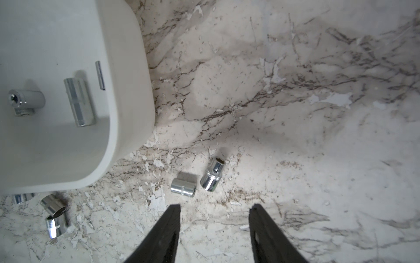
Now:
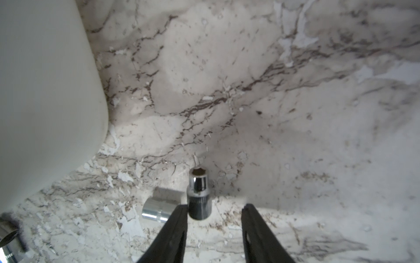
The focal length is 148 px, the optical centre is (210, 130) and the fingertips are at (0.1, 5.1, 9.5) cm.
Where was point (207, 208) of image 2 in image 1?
[216, 188]
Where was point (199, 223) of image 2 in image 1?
[209, 200]
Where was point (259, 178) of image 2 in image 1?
[252, 165]
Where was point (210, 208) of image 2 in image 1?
[218, 187]
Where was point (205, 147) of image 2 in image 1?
[216, 142]
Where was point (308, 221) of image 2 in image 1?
[286, 197]
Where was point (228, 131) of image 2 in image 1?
[232, 132]
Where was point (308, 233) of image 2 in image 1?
[287, 208]
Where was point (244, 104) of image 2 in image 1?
[242, 114]
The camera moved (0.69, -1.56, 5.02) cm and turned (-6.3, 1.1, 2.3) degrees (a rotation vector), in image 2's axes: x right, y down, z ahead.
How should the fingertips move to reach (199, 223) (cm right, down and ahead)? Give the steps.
In image 1: (209, 200)
Lens distortion: small
Without the rotation = (209, 200) rotated by (6.3, -1.1, -2.3) degrees = (209, 181)
Shift in y = 181 - 223 = -42 px
Pixels from centre = 181 - 130 = 51 px
Depth = (focal length * move down - pixels from centre * move ahead) / shift = (148 * (-1.56) - 51 * 5.02) / (-42) = (-230.88 - 256.02) / (-42) = -486.9 / (-42) = 11.6 cm
Right of the camera ~ -0.9 cm
Down from the camera ~ 6.8 cm
From the fingertips = (right, down, depth) - fingertips = (-0.9, 6.8, 11.6) - (0.1, 5.1, 9.5) = (-1.0, 1.7, 2.1) cm
Would the fingertips close on that exact spot? no
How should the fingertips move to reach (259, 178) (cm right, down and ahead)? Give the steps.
In image 1: (252, 165)
Lens distortion: small
Without the rotation = (252, 165) rotated by (6.3, -1.1, -2.3) degrees = (249, 146)
Shift in y = 146 - 178 = -32 px
Pixels from centre = 146 - 130 = 16 px
Depth = (focal length * move down - pixels from centre * move ahead) / shift = (148 * (-1.56) - 16 * 5.02) / (-32) = (-230.88 - 80.32) / (-32) = -311.2 / (-32) = 9.7 cm
Right of the camera ~ 3.3 cm
Down from the camera ~ 3.0 cm
From the fingertips = (right, down, depth) - fingertips = (3.3, 3.0, 9.7) - (0.1, 5.1, 9.5) = (3.2, -2.1, 0.2) cm
Would the fingertips close on that exact spot? maybe
